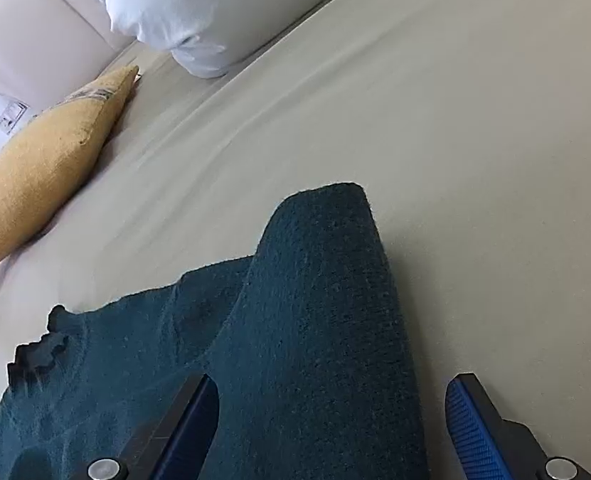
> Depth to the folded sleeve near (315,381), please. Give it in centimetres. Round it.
12 centimetres
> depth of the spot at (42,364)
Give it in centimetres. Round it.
34 centimetres
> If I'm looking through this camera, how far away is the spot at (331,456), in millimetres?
107 millimetres
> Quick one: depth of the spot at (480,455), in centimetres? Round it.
8 centimetres
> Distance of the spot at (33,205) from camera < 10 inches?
No
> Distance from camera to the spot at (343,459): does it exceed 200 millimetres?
No
